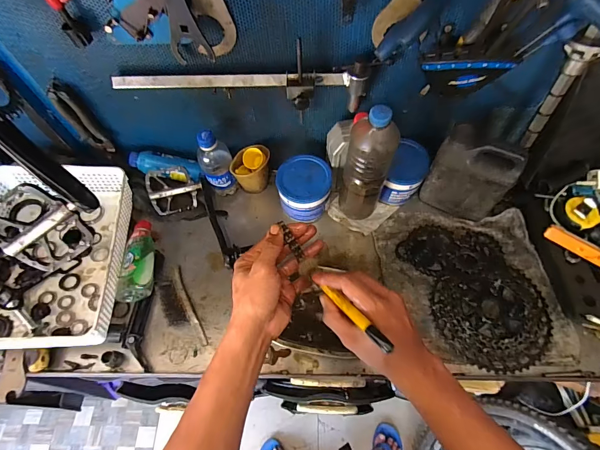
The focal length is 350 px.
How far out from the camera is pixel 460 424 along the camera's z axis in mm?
343

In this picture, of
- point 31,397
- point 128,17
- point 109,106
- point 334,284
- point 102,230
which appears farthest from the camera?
point 31,397

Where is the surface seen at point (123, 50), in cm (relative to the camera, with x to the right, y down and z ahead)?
(-26.2, -26.0, 51.6)

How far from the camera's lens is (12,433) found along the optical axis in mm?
1333

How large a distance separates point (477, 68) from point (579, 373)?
1.612 feet

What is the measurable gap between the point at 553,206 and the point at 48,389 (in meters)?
1.44

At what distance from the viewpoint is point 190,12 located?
17.81 inches

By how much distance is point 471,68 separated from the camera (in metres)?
0.49

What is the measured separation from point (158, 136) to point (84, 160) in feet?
0.61

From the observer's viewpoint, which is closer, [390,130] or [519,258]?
[390,130]

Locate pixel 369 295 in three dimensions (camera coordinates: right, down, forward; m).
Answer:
(0.075, 0.076, 0.375)

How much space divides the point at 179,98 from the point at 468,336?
630 millimetres

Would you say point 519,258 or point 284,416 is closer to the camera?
point 519,258

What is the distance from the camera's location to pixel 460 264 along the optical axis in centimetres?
63.7

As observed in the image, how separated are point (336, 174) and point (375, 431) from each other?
100.2 centimetres

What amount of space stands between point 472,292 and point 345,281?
337 mm

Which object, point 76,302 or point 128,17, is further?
point 76,302

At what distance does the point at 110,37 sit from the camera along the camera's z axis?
488 millimetres

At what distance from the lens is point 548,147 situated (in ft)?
1.95

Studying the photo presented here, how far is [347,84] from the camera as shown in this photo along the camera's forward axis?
0.54 metres

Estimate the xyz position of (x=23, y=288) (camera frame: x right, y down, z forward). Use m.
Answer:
(-0.477, 0.110, 0.599)

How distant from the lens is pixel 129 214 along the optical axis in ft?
2.34

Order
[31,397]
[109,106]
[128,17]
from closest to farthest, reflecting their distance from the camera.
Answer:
1. [128,17]
2. [109,106]
3. [31,397]
